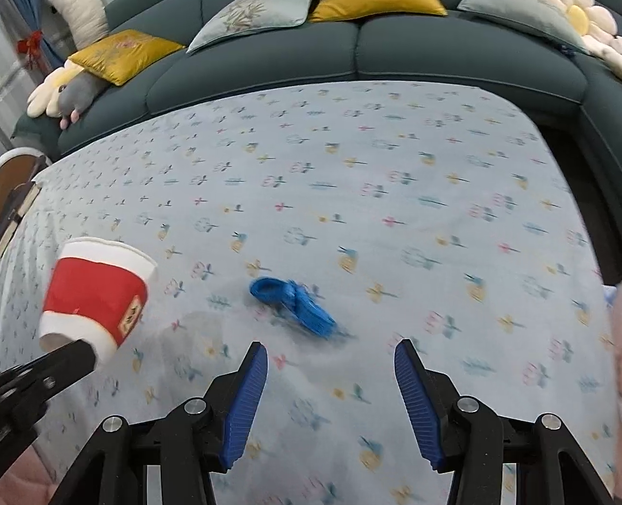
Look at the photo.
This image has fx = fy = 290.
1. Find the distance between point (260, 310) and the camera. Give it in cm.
21.2 centimeters.
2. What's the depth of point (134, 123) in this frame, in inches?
34.2 inches.
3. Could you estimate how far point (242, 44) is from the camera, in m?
0.735 meters.
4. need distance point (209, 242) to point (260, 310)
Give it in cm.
8.9 centimeters.
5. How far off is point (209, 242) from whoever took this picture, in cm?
25.9 centimeters.
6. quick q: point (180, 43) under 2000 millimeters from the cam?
Yes.
